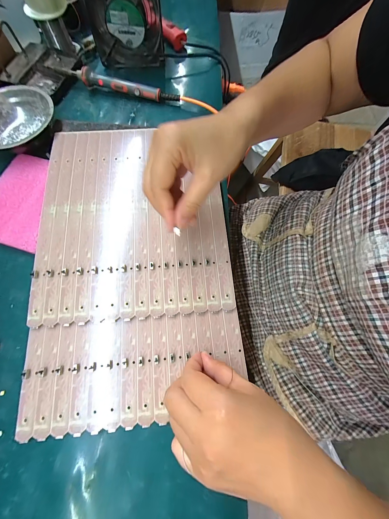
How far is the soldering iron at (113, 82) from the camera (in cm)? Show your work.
Edge pixels: (51, 66), (168, 101)
Real span parallel to the image plane: about 21.6 cm
Span in pixels = sqrt((168 - 51)^2 + (101 - 66)^2) = 122 px
Focal length: about 210 px
Depth = focal length * real span / span in pixels = 210 * 21.6 / 122 = 37.2 cm
